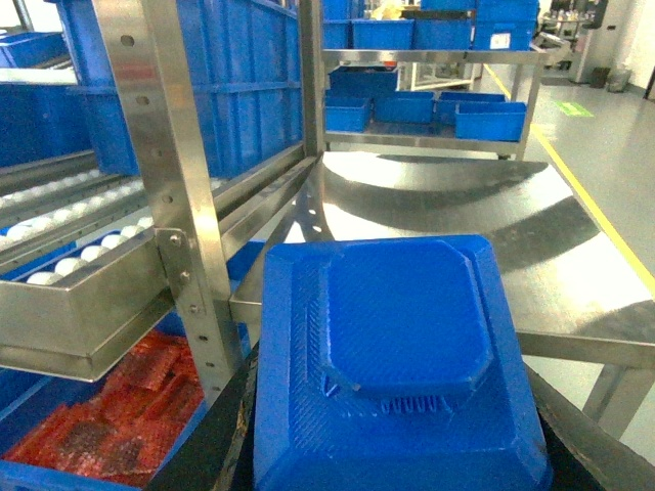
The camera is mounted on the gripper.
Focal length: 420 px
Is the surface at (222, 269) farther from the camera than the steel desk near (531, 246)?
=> No.
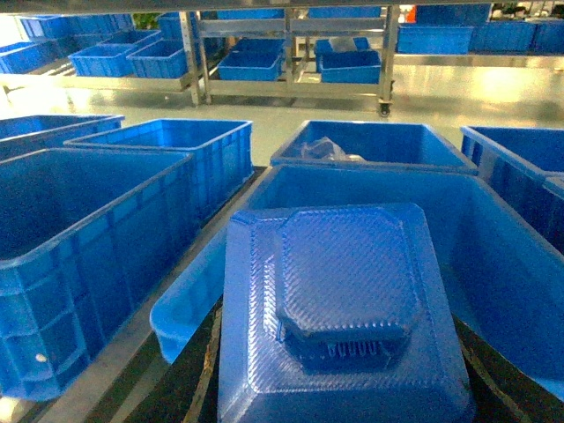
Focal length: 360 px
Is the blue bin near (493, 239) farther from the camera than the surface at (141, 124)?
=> No.
